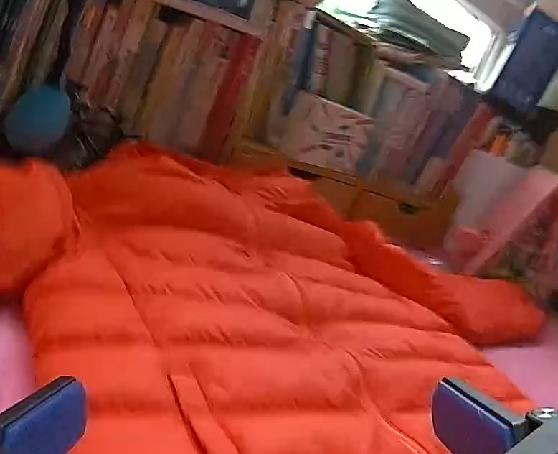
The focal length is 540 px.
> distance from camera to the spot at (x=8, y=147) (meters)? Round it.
0.53
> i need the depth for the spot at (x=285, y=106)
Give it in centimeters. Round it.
78
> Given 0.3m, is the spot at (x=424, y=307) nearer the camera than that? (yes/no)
No
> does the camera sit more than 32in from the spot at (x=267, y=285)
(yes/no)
No
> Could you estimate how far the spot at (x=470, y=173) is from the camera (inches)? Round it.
38
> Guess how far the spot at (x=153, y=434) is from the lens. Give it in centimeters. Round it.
25
